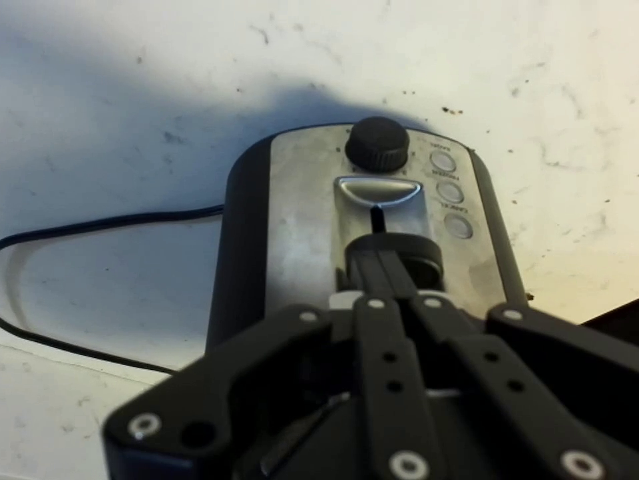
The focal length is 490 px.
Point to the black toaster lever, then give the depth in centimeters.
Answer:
[426,251], 18.6 centimeters

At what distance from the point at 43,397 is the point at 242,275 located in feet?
1.215

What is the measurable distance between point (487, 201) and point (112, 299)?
12.01 inches

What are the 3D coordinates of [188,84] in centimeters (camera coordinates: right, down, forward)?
(-6.7, -8.0, 24.7)

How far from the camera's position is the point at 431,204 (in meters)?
0.217

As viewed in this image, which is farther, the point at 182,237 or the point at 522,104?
the point at 182,237

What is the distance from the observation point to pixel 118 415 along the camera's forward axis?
8.5 centimetres

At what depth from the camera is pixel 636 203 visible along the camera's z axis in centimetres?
31.6

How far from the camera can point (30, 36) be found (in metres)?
0.226

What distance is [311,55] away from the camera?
0.237 m

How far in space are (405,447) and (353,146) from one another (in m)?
0.166

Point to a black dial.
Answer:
(378, 143)

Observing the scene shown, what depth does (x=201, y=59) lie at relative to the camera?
9.34 inches

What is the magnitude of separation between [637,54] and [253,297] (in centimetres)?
21.3

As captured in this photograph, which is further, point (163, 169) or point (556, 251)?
point (556, 251)

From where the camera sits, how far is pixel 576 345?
0.112 meters

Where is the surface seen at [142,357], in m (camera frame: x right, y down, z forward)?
(-0.175, 0.116, 0.472)

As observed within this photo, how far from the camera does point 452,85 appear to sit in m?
0.250

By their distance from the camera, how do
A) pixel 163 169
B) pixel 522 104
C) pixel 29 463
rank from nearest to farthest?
pixel 522 104 → pixel 163 169 → pixel 29 463
